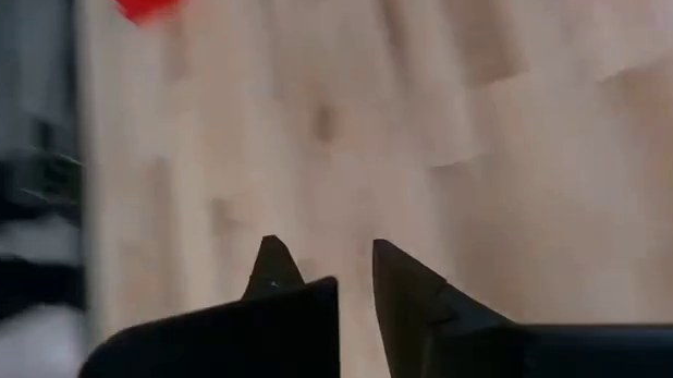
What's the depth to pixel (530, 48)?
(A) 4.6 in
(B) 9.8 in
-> B
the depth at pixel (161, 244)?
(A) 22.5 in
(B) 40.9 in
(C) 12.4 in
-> C
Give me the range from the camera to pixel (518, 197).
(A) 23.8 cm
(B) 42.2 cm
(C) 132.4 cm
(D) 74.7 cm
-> A
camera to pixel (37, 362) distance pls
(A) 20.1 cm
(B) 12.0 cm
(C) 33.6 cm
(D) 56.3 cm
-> C
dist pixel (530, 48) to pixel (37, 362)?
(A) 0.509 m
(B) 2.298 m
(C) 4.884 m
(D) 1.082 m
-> A
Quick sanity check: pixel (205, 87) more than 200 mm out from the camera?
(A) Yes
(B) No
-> A
